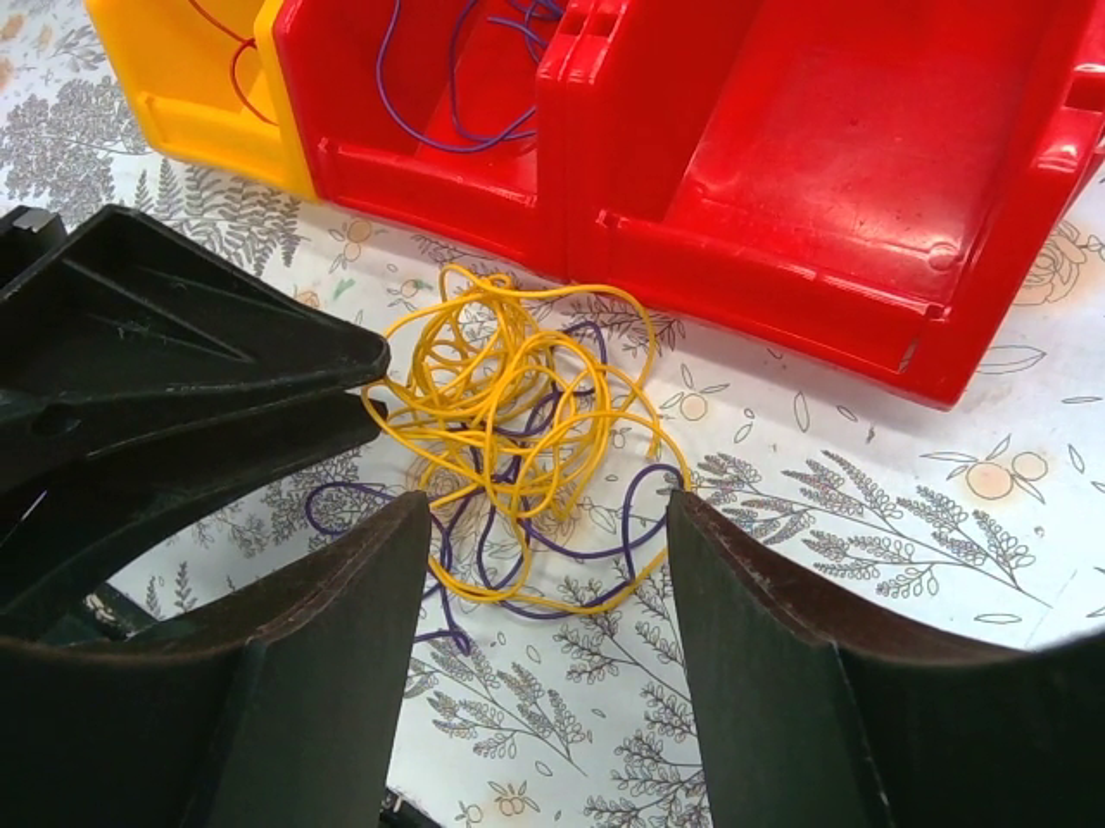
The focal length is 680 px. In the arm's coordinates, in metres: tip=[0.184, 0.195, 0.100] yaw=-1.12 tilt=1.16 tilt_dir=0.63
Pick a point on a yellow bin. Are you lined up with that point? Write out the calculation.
Yellow bin: at (170, 47)
Where the gripper would land if lowered vertically: (635, 533)
Error right in the picture ≈ -0.199 m
Error up in the picture ≈ 0.221 m
Picture right, in the arm's axes = (cos(yaw), sin(yaw)) = (cos(-1.12), sin(-1.12)) = (0.436, -0.900)
Picture up, in the arm's axes = (-sin(yaw), cos(yaw)) = (0.900, 0.436)
Move = error right × picture right + error up × picture up = -0.199 × (0.436, -0.900) + 0.221 × (0.900, 0.436) = (0.112, 0.275) m
Target = tip + move = (0.184, 0.195) + (0.112, 0.275) = (0.296, 0.470) m
Length of the move = √(0.112² + 0.275²) = 0.297 m
Lined up (within 0.02 m)? 0.297 ≥ 0.02, so no
